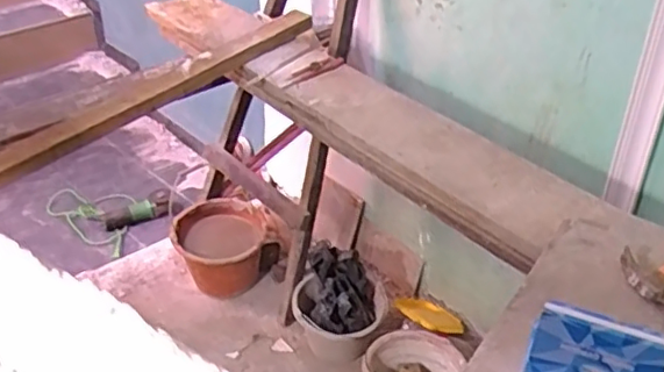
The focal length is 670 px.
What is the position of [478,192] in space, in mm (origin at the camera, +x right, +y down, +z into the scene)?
(248, 11, 1119)

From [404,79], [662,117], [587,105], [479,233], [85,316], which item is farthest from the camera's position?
[404,79]

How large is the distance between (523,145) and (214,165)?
3.255 ft

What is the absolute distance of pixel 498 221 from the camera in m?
1.069

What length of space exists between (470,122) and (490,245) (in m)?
0.575

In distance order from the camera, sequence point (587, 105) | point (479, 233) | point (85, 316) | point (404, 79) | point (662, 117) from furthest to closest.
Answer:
1. point (404, 79)
2. point (587, 105)
3. point (662, 117)
4. point (479, 233)
5. point (85, 316)

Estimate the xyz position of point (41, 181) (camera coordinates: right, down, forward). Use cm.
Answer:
(-112.8, -1.5, 272.6)

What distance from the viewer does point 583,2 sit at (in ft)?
4.215

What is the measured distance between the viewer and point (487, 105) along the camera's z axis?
1557mm

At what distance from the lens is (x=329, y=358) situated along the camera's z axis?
1.870m

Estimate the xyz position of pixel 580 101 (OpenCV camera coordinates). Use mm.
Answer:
(521, -177, 1375)

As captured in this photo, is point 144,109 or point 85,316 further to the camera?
point 144,109

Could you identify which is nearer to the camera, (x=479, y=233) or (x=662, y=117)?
(x=479, y=233)

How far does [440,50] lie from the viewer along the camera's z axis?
1633mm

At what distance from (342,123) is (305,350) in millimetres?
867

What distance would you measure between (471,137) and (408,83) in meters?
0.526

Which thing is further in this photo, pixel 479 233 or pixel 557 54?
pixel 557 54

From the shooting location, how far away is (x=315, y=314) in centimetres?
176.4

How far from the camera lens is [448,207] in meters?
1.136

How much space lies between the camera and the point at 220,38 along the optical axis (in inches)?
60.93

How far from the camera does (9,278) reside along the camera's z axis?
17.38 inches

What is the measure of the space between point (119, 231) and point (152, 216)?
5.53 inches

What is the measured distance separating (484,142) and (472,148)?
0.138 ft
